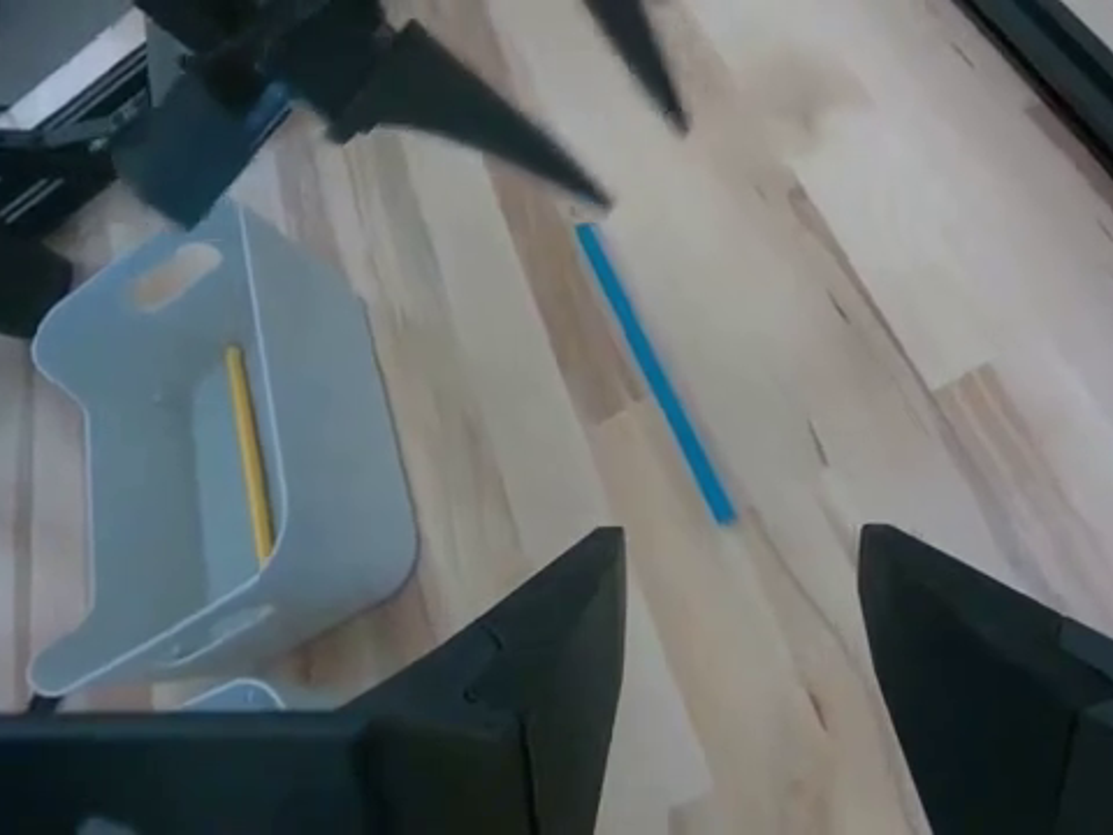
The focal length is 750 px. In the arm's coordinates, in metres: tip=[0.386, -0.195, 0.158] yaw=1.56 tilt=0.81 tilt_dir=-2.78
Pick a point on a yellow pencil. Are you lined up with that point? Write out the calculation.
Yellow pencil: at (258, 502)
Spot straight below the gripper: (876, 647)
Error right in the picture ≈ -0.293 m
Error up in the picture ≈ 0.076 m
Picture right, in the arm's axes = (cos(yaw), sin(yaw)) = (cos(1.56), sin(1.56)) = (0.011, 1.000)
Picture up, in the arm's axes = (-sin(yaw), cos(yaw)) = (-1.000, 0.011)
Move = error right × picture right + error up × picture up = -0.293 × (0.011, 1.000) + 0.076 × (-1.000, 0.011) = (-0.079, -0.292) m
Target = tip + move = (0.386, -0.195) + (-0.079, -0.292) = (0.307, -0.487) m
Distance to move = √((-0.079)² + (-0.292)²) = 0.302 m
Lined up (within 0.02 m)? 0.302 ≥ 0.02, so no
